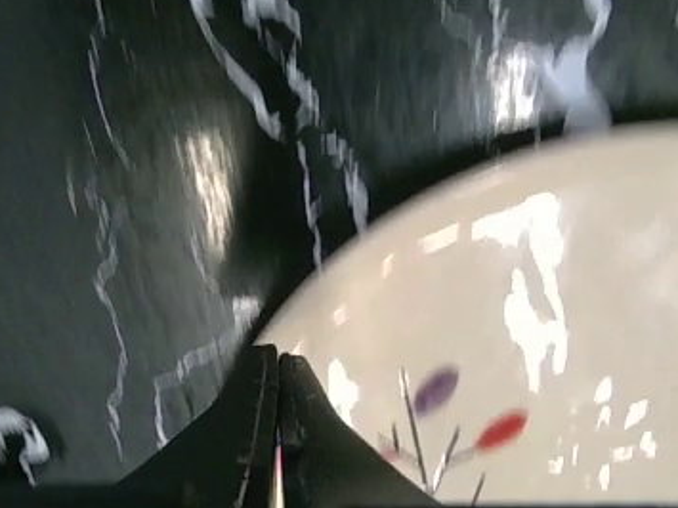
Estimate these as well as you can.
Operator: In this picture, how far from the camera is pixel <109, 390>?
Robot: approximately 188 millimetres
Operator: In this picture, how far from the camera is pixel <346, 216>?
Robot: approximately 172 millimetres
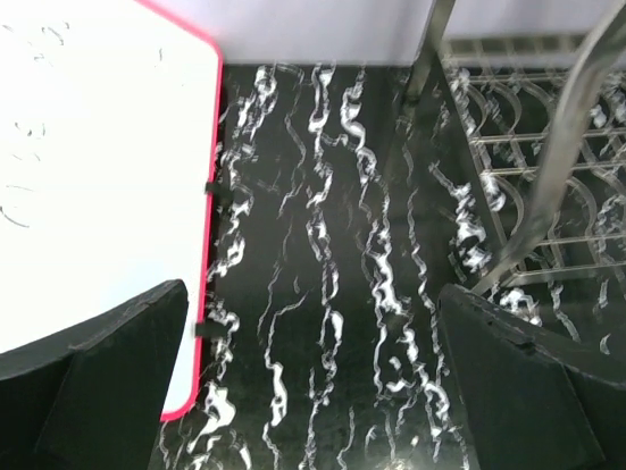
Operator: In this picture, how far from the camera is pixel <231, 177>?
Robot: approximately 490 millimetres
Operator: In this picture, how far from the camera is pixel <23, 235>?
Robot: approximately 325 millimetres
